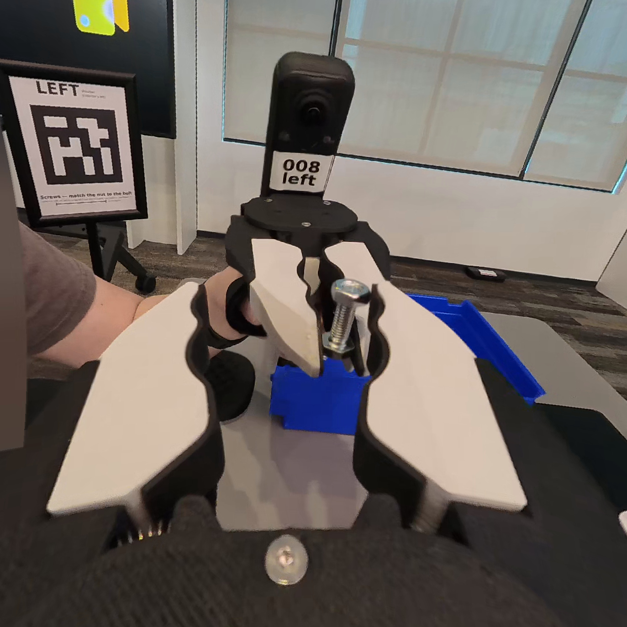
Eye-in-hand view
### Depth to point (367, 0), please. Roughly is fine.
2.3 meters.

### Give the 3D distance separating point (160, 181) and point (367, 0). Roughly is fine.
1.8 meters.

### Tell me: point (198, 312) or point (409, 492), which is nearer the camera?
Point (409, 492).

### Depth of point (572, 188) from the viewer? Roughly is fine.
2.9 meters.

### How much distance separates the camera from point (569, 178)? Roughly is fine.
2.9 meters.

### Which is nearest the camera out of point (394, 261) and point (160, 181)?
Point (160, 181).

